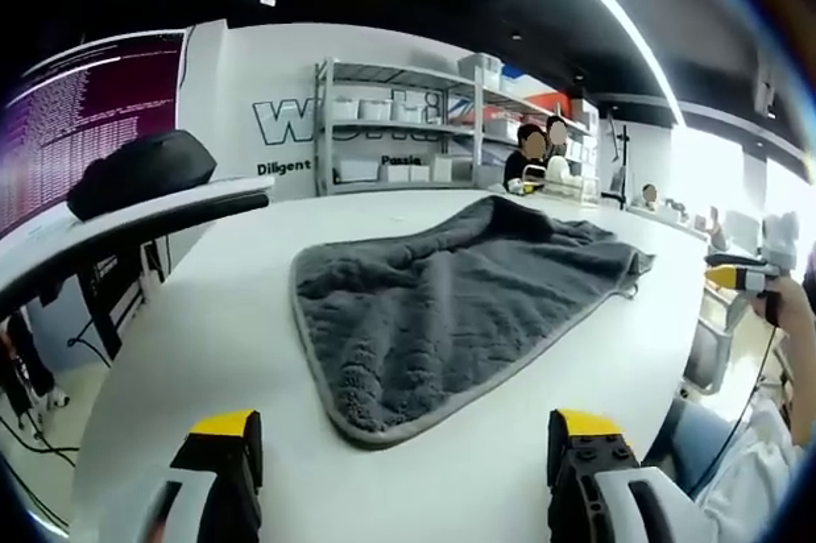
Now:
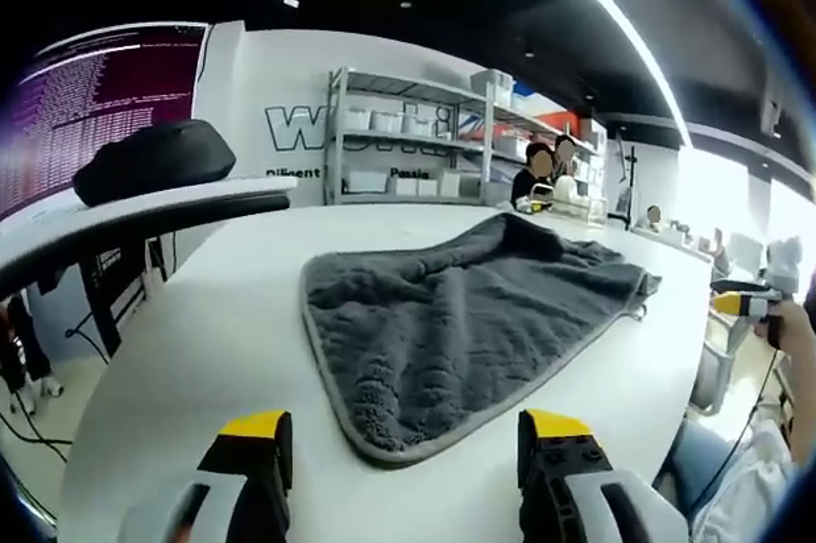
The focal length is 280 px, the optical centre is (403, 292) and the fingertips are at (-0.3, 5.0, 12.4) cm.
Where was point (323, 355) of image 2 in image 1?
[311, 343]
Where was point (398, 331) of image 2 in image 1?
[382, 316]
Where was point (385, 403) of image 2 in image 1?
[366, 387]
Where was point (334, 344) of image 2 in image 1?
[321, 332]
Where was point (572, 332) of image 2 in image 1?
[559, 312]
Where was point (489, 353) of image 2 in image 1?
[473, 336]
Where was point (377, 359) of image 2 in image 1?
[360, 344]
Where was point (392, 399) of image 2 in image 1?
[374, 382]
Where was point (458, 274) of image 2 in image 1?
[444, 259]
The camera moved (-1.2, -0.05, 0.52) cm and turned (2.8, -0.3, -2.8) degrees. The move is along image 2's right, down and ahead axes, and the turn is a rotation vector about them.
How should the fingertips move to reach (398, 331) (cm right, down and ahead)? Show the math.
Match in image 1: (382, 316)
Lens distortion: small
With the camera's turn undone = (382, 316) rotated by (-2.8, 0.3, 2.8) degrees = (382, 329)
Parallax in x = 382 − 398 = -16 px
Pixels from centre = 382 − 403 = -21 px
Depth = (focal length × move right − pixels from centre × move ahead) ÷ parallax = (280 × (-1.2) − (-21) × 0.52) ÷ (-16) = (-336 − (-10.92)) ÷ (-16) = -325.08 ÷ (-16) = 20.3 cm
Right of the camera = (x − centre x) × depth ÷ focal length = (398 − 403) × 20.3 ÷ 280 = -0.4 cm
Down from the camera = (y − centre y) × depth ÷ focal length = (331 − 292) × 20.3 ÷ 280 = 2.8 cm
Offset = (right, down, depth) − fingertips = (-0.4, 2.8, 20.3) − (-0.3, 5.0, 12.4) = (-0.1, -2.2, 7.9) cm
Would the fingertips close on that exact spot? no
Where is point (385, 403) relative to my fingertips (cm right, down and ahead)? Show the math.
Match in image 1: (366, 387)
Lens distortion: small
With the camera's turn undone = (366, 387) rotated by (-2.8, 0.3, 2.8) degrees = (362, 401)
Parallax in x = 362 − 385 = -23 px
Pixels from centre = 362 − 403 = -41 px
Depth = (focal length × move right − pixels from centre × move ahead) ÷ parallax = (280 × (-1.2) − (-41) × 0.52) ÷ (-23) = (-336 − (-21.32)) ÷ (-23) = -314.68 ÷ (-23) = 13.7 cm
Right of the camera ≈ -0.9 cm
Down from the camera ≈ 5.8 cm
Offset = (right, down, depth) − fingertips = (-0.9, 5.8, 13.7) − (-0.3, 5.0, 12.4) = (-0.6, 0.8, 1.3) cm
Would the fingertips close on that exact spot? maybe
